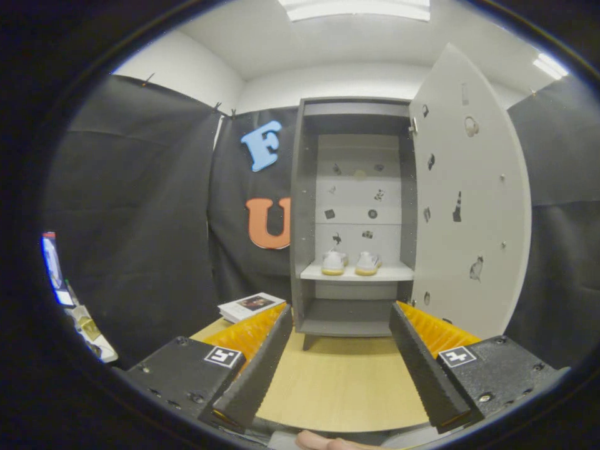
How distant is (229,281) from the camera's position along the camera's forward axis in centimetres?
113.8

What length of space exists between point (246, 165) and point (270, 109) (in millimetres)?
479

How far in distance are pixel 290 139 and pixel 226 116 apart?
58.3cm

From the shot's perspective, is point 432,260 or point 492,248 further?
point 432,260

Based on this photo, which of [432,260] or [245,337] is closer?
[245,337]

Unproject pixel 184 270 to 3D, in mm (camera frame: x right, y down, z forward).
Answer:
(-659, 277, 992)

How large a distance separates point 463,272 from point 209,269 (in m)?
1.234

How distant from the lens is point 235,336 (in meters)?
0.098

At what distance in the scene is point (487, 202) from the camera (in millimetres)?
187

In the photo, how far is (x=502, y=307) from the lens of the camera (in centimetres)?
13.0

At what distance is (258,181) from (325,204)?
490 mm

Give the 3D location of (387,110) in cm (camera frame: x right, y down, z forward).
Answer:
(26.3, -43.9, 52.6)

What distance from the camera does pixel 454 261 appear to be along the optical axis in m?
0.279

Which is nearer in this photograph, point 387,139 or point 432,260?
point 432,260

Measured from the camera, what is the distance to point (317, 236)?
2.729ft

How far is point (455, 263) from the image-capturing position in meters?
0.275

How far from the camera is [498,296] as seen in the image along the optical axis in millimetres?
145
